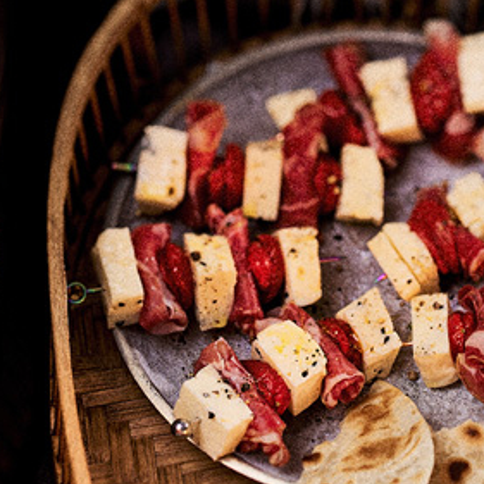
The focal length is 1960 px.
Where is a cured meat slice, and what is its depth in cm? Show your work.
Pixel: (441, 93)
Edge pixels: (433, 19), (452, 161)
Span in the image = √((452 - 433)² + (161 - 19)²) = 143 px
Actual span ≈ 6.4 cm
Depth = focal length · actual span / span in the image = 1960 · 6.4 / 143 = 87.7 cm
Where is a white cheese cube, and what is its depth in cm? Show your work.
Pixel: (210, 278)
Edge pixels: (205, 235), (217, 328)
Span in the image = √((217 - 205)² + (328 - 235)²) = 94 px
Actual span ≈ 3.9 cm
Depth = focal length · actual span / span in the image = 1960 · 3.9 / 94 = 81.3 cm
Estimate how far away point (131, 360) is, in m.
0.812
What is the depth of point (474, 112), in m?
0.876
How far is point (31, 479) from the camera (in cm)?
83.0
